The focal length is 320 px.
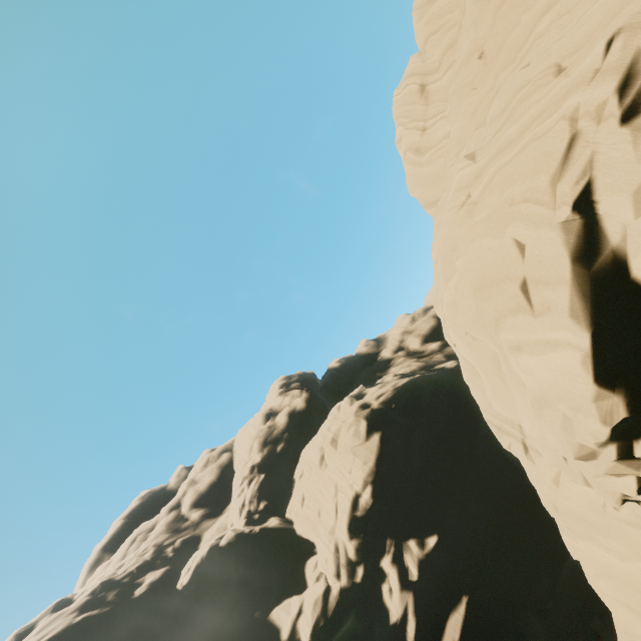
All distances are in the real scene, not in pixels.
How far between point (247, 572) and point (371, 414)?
33014mm

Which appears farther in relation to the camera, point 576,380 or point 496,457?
point 496,457

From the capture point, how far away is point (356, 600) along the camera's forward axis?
134 feet

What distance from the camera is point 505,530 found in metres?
38.8

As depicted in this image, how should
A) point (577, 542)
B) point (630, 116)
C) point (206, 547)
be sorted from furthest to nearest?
point (206, 547) → point (577, 542) → point (630, 116)

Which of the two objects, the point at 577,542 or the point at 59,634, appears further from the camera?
the point at 59,634

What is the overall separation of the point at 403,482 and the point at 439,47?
47.0 m

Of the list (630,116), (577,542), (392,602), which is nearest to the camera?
(630,116)

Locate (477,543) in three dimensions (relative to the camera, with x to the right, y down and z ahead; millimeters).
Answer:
(18722, 26617, 38281)

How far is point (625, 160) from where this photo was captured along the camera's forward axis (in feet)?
26.5

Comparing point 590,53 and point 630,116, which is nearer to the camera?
point 630,116

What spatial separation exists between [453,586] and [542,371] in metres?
40.5

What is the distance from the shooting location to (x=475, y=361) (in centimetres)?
1598

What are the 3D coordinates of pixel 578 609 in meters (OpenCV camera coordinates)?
(27.23, 30.51, 33.84)

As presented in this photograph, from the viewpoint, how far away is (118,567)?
64500 millimetres

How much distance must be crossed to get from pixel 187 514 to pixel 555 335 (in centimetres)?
8581

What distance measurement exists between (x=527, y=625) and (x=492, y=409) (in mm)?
34291

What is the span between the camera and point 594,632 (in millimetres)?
33250

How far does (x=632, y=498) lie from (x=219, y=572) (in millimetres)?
59874

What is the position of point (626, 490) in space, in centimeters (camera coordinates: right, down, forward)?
(1093, 606, 1145)

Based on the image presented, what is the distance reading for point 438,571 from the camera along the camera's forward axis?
38531 millimetres

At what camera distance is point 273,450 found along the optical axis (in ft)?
222

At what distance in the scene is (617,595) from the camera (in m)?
15.8
